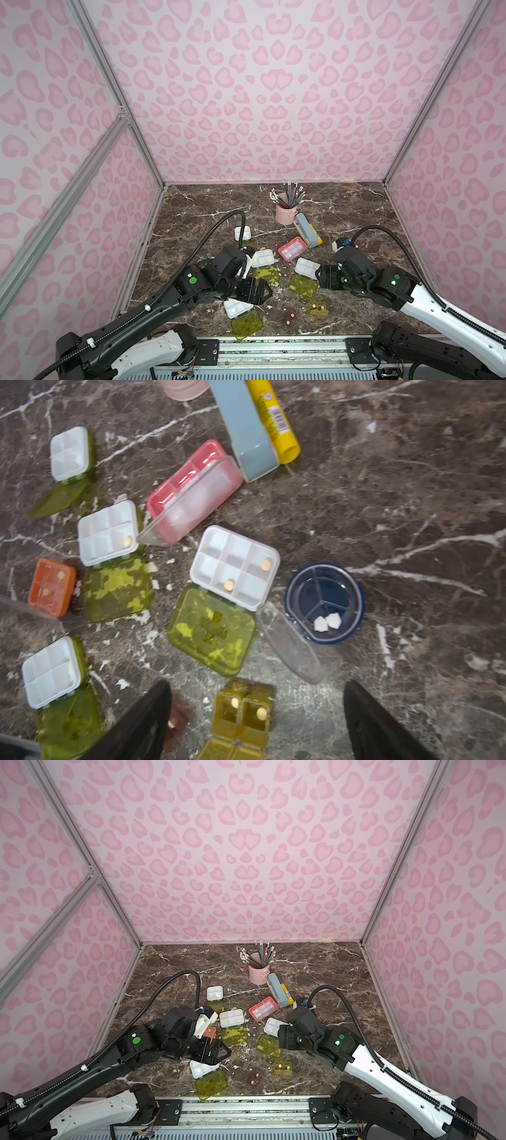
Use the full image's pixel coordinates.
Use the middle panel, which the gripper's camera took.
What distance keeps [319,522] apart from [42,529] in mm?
421

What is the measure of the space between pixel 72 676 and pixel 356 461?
0.42m

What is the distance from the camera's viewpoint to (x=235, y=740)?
0.21 metres

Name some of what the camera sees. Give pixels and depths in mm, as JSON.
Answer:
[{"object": "olive pillbox", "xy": [242, 712], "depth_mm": 213}, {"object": "yellow glue stick", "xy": [274, 420], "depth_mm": 225}, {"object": "round dark-blue pillbox", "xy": [324, 602], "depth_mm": 207}]

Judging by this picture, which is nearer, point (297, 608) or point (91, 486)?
point (297, 608)

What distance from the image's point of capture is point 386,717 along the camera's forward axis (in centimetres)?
7.1

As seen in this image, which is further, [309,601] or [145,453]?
[145,453]

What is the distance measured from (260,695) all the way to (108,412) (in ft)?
1.40

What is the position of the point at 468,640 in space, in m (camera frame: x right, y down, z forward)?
(0.192, 0.058, 0.187)

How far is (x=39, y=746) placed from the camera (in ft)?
0.99

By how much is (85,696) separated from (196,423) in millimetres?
368

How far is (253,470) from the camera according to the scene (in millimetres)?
222

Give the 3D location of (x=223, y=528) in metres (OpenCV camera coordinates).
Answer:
(-0.033, -0.044, 0.243)

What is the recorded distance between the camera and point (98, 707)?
0.28 m

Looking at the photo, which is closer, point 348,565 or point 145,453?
point 348,565

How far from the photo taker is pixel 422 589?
199 millimetres

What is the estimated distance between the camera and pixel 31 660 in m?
0.30

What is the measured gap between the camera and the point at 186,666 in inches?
10.04
